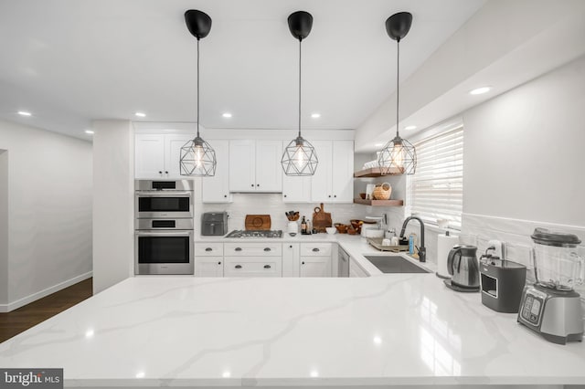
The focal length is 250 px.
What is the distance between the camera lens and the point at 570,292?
3.19 ft

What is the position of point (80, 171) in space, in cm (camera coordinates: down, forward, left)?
(-41, 441, 370)

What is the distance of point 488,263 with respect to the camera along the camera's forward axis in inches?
51.4

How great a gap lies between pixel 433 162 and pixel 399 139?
1.21 meters

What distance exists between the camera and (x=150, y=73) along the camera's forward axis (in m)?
1.96

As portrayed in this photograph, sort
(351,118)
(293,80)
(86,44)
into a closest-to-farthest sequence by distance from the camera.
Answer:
1. (86,44)
2. (293,80)
3. (351,118)

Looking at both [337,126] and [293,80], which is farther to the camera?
[337,126]

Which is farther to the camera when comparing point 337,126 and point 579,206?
point 337,126

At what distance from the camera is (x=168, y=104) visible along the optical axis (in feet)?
8.80

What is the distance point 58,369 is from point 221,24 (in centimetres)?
164

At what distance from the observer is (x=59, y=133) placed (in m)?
3.98

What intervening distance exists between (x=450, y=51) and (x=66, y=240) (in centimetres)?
558

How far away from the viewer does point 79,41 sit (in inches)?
60.9

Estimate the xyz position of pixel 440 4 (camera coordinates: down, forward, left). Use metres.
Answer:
(-0.92, 1.22, -0.71)

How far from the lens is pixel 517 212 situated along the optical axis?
4.64 feet

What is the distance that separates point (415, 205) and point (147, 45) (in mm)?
2742

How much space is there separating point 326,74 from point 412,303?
5.43ft

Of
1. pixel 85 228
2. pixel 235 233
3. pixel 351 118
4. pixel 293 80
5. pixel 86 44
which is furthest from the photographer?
pixel 85 228

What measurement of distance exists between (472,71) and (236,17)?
126 cm

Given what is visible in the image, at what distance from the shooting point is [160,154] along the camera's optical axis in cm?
343

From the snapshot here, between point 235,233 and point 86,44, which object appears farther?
point 235,233

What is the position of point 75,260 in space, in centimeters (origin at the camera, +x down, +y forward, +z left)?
(114, 434, 373)

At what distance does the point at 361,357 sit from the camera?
33.4 inches
